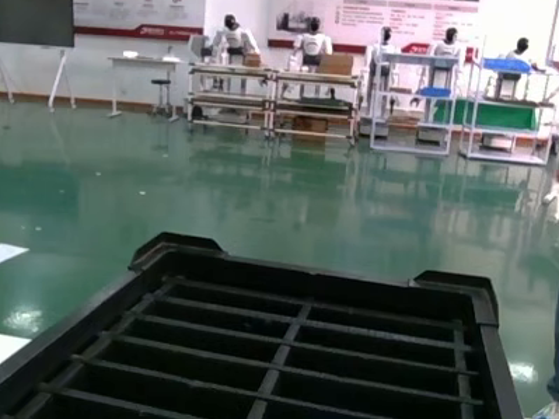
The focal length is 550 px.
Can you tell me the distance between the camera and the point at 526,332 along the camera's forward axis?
229.6cm

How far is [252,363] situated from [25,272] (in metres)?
2.438

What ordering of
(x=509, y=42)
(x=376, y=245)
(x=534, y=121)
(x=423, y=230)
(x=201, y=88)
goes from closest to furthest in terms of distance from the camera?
(x=376, y=245), (x=423, y=230), (x=534, y=121), (x=509, y=42), (x=201, y=88)

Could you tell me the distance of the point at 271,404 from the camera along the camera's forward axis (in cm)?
37.7

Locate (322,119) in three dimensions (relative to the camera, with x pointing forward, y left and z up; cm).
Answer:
(612.1, -48.2, 99.2)

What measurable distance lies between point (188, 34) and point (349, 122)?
7.534 ft

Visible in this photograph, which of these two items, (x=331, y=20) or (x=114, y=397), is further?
(x=331, y=20)

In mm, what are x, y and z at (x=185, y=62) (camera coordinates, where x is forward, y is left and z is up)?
(6688, 1137, 1780)

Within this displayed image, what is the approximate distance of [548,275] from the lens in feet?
9.598

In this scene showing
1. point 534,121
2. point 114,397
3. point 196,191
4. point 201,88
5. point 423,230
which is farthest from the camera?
point 201,88

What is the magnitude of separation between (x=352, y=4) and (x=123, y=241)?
171.67 inches

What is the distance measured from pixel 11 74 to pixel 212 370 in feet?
24.809

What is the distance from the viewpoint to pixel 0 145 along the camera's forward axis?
16.468 ft

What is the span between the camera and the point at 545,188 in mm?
4860

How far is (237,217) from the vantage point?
138.07 inches

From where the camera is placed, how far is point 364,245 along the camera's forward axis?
3.141 meters

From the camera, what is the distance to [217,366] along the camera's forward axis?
42.4 centimetres

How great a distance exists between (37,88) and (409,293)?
737.3 centimetres

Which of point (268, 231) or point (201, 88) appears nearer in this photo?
point (268, 231)

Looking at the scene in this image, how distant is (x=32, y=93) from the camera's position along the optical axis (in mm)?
6988

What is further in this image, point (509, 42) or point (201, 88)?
point (201, 88)

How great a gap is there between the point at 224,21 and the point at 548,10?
3.523 metres

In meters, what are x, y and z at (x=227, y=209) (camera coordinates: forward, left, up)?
(3.661, 0.343, -0.002)
